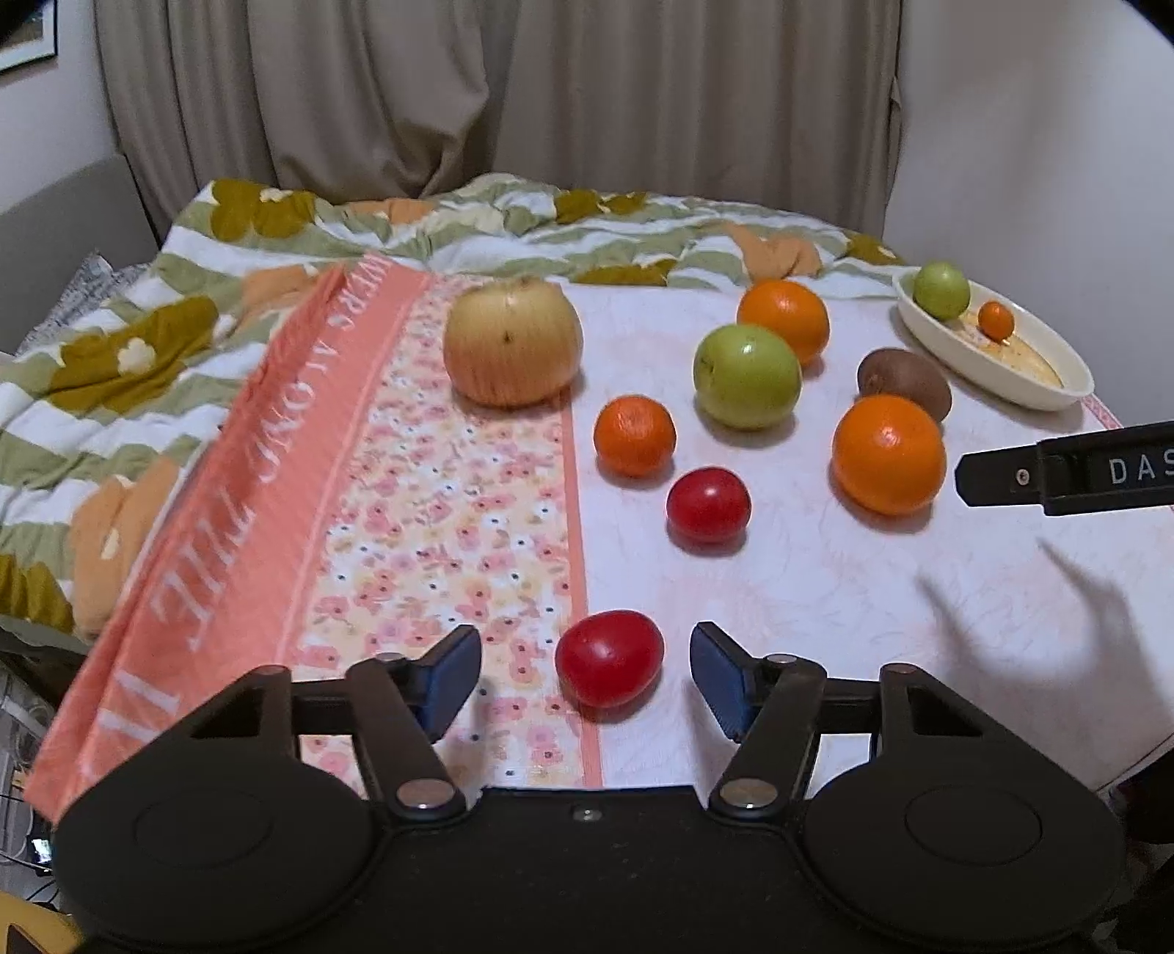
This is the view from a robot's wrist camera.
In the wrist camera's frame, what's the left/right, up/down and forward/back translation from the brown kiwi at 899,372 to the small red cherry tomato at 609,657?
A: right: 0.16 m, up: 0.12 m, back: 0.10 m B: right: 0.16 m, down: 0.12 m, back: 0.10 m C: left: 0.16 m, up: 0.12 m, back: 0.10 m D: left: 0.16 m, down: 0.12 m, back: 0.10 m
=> D
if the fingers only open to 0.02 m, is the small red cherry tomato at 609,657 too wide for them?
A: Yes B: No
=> A
